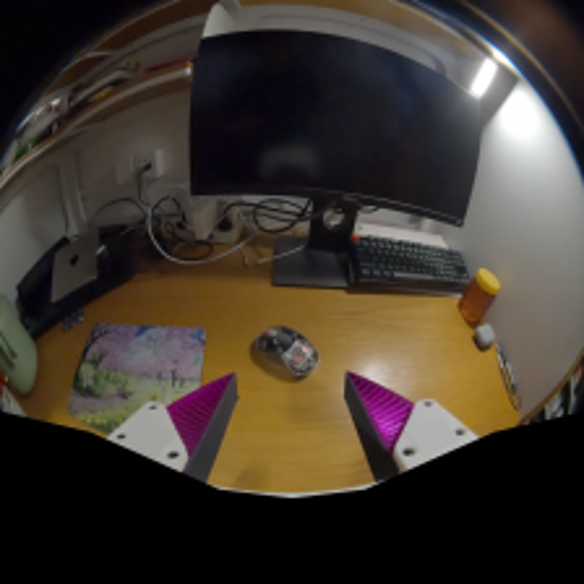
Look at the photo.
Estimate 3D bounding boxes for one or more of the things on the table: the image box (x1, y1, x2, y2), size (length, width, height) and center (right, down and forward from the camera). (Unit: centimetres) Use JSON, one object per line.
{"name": "black computer mouse", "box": [253, 326, 318, 375], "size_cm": [9.1, 5.0, 3.4], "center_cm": [-0.7, 8.9, 33.1]}

